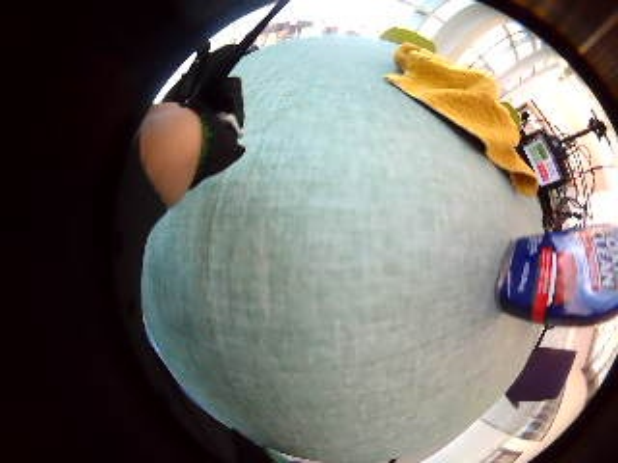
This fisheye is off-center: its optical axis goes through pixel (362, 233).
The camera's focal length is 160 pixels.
So how far away from us is the spot at (360,319) in this picture in cm?
7.1 cm.
What's the 3D distance the spot at (354,164) to the spot at (317,136) in cm?
3.4 cm.
how far away is the spot at (325,215) from the camera in this shot
In cm, please.
8.0 cm.
Do you think the spot at (420,338) or the spot at (429,153) is closer to the camera?
The spot at (420,338).
The spot at (317,136) is how far from the camera in cm?
8.8 cm.
